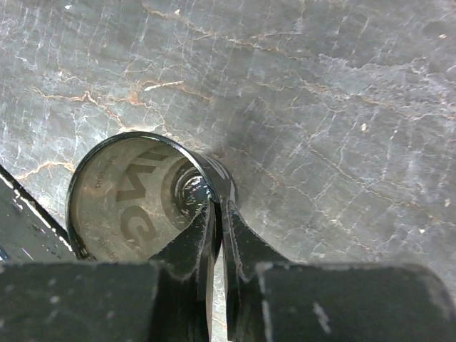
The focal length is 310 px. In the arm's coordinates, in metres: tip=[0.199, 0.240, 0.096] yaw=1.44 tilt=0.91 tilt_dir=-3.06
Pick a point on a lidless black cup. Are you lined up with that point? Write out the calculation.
Lidless black cup: at (144, 182)
Going straight down, the gripper lands at: (249, 193)
Gap right in the image ≈ -0.059 m
Gap up in the image ≈ 0.009 m
Image right, in the arm's axes = (cos(yaw), sin(yaw)) = (cos(1.44), sin(1.44)) = (0.130, 0.991)
Image up, in the arm's axes = (-sin(yaw), cos(yaw)) = (-0.991, 0.130)
Move = gap right × image right + gap up × image up = -0.059 × (0.130, 0.991) + 0.009 × (-0.991, 0.130) = (-0.017, -0.057) m
Goal = tip + move = (0.199, 0.240) + (-0.017, -0.057) = (0.182, 0.183) m
Distance to move = √((-0.017)² + (-0.057)²) = 0.059 m
Lined up (within 0.02 m)? 0.059 ≥ 0.02, so no
